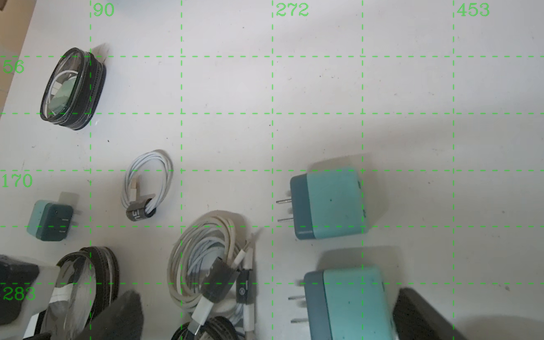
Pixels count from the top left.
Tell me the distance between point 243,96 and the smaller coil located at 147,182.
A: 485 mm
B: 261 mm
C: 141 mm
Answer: C
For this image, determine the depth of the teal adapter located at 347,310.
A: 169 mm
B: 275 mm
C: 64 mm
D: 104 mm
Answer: A
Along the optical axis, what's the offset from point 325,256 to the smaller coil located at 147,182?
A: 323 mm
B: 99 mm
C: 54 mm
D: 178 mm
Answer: B
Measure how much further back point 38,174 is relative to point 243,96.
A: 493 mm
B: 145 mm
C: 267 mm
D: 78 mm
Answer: B
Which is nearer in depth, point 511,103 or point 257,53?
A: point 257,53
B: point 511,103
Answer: B
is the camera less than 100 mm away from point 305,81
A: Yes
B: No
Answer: B
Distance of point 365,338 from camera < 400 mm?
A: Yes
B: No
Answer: A
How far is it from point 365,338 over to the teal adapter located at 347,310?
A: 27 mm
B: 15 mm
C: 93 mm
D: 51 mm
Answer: B
